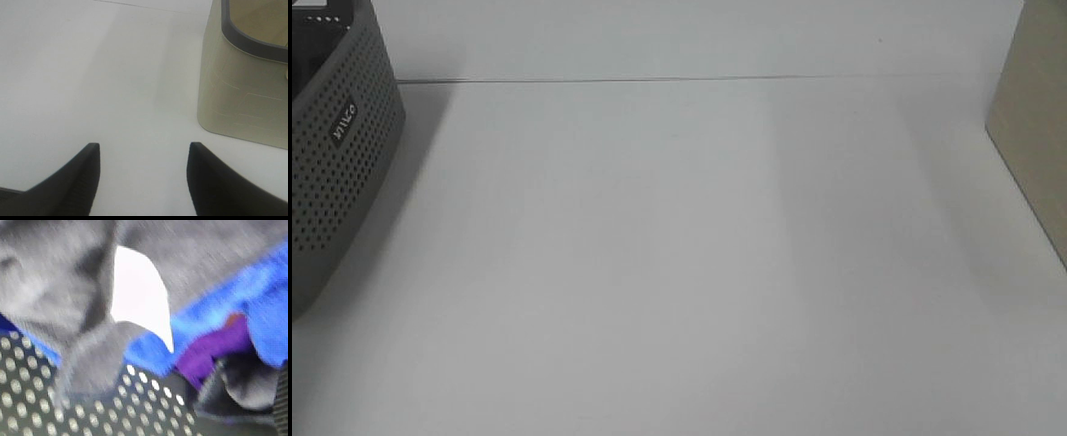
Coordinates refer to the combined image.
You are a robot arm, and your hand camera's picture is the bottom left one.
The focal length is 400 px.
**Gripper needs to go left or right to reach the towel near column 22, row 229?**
left

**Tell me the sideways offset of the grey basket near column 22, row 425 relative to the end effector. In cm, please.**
5.6 cm left

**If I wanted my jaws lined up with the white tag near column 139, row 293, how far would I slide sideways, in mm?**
10 mm right

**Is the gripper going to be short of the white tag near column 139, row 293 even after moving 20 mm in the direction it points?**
yes

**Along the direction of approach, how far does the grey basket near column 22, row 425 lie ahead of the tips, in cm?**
9.6 cm

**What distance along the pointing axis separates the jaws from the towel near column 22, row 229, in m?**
0.077 m

